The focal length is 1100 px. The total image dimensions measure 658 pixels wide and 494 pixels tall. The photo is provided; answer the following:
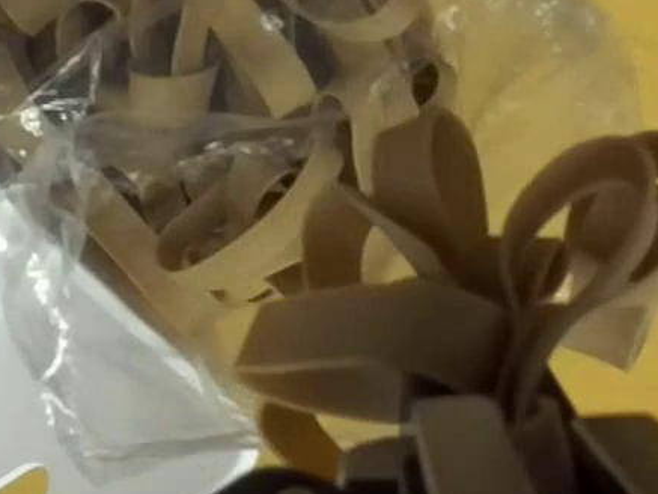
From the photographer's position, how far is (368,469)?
0.430 feet

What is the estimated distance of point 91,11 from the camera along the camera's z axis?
25.0 centimetres

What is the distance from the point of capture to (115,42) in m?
0.240

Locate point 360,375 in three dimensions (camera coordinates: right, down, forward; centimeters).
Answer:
(0.4, 1.7, 14.7)

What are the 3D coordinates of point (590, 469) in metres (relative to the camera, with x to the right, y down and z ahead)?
(0.031, 0.026, 0.132)

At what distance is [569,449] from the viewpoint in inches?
5.44

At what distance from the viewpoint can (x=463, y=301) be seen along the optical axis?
143mm

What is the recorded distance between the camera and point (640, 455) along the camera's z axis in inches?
5.15

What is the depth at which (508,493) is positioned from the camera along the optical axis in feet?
0.369

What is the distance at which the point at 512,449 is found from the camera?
12.2 centimetres

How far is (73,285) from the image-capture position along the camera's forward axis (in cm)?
26.6

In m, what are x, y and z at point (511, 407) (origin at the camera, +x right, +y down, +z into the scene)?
(0.023, 0.020, 0.141)
